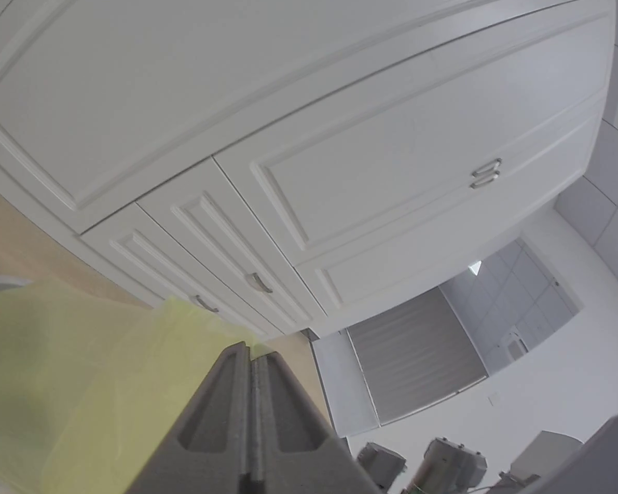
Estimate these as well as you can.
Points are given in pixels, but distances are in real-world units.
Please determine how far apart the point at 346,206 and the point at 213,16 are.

Around 46.7 cm, point to point.

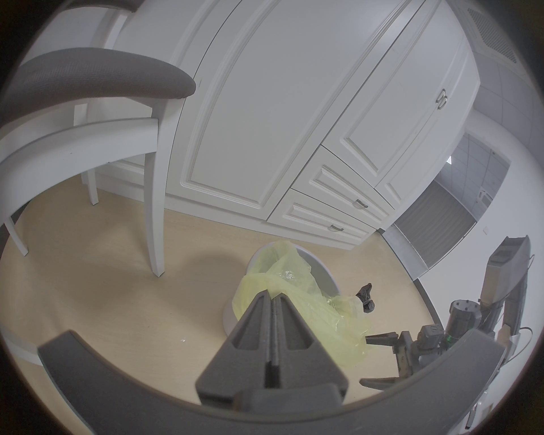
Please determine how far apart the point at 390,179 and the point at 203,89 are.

Around 82.8 cm, point to point.

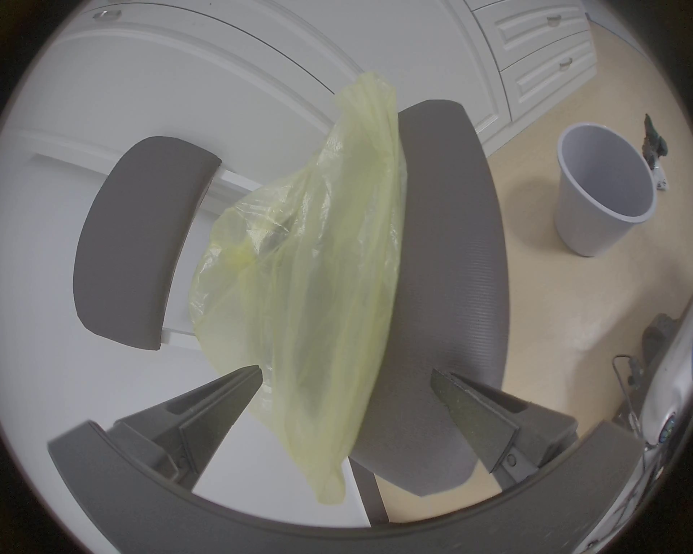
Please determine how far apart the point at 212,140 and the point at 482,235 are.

Around 47.4 cm, point to point.

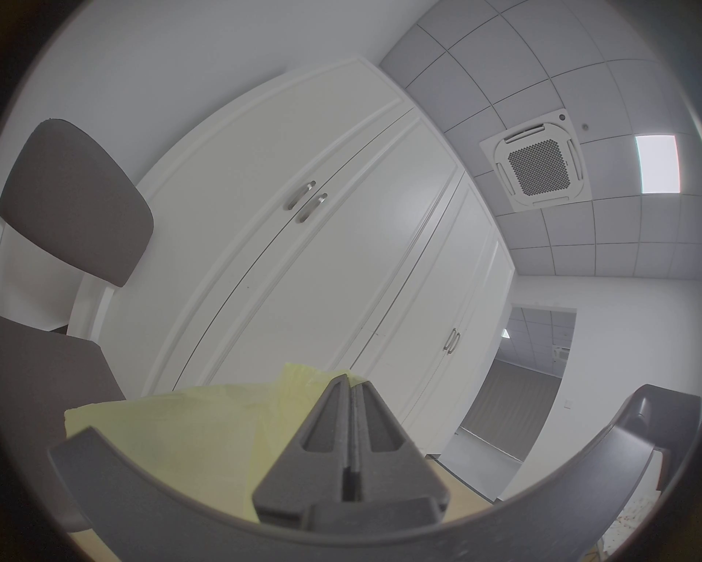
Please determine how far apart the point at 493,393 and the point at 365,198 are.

Around 681.4 cm, point to point.

